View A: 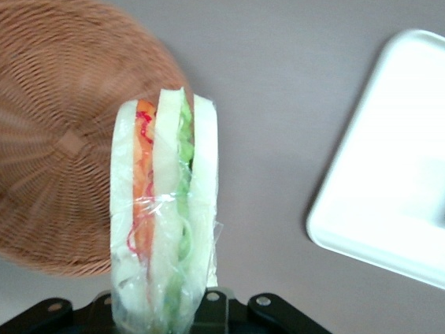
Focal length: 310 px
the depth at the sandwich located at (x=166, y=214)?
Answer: 10.8 centimeters
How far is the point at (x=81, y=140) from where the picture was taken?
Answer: 34.9 centimeters
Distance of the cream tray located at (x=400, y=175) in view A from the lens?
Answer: 37.5 centimeters
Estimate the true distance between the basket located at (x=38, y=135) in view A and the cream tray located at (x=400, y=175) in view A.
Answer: 43.3 centimeters
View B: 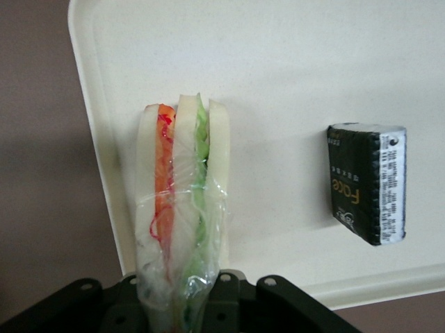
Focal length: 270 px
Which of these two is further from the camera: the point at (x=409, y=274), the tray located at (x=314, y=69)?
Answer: The point at (x=409, y=274)
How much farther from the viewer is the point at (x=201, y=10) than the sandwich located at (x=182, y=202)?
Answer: 4.9 centimeters
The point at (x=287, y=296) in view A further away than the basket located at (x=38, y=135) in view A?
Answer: Yes
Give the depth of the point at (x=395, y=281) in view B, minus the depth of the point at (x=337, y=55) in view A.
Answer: -10.2 centimeters
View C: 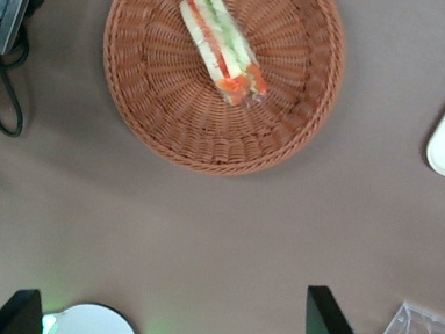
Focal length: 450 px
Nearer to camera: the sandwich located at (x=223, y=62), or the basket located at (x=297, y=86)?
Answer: The sandwich
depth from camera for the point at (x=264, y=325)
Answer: 72.1 centimeters
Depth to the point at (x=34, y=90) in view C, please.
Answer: 64.7 centimeters
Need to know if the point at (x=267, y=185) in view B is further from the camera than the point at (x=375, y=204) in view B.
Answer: Yes
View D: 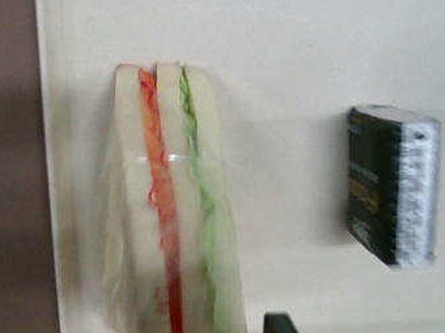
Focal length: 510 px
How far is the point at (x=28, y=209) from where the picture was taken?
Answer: 28.1 centimeters
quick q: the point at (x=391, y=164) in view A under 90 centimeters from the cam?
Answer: Yes
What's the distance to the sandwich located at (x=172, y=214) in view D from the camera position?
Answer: 19.8 centimeters
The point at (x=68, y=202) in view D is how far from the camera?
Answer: 28.2 centimeters
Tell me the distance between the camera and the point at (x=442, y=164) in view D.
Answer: 30.8 centimeters
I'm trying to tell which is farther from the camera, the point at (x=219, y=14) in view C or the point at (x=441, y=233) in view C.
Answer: The point at (x=441, y=233) in view C
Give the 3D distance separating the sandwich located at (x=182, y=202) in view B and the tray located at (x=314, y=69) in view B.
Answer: 13.9 centimeters
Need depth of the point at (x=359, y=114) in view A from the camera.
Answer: 35.9 centimeters
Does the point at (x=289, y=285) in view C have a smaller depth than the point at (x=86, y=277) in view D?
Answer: No
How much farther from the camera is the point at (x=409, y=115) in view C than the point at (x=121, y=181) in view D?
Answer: 37.8 centimeters
